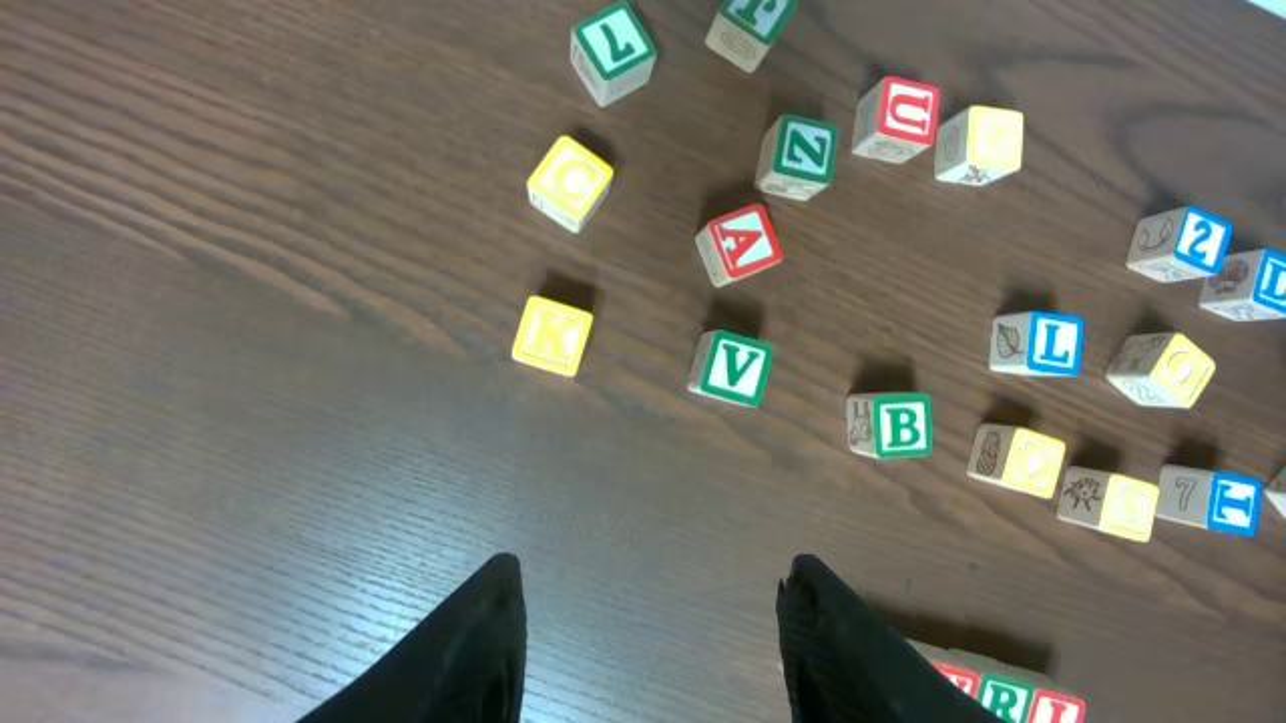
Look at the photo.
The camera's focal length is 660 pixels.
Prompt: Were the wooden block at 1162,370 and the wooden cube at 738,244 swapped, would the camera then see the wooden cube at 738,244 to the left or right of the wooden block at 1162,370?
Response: Right

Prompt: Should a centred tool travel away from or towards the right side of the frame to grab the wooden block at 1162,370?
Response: Towards

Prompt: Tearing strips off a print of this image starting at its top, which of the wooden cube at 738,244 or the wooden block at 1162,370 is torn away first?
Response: The wooden cube

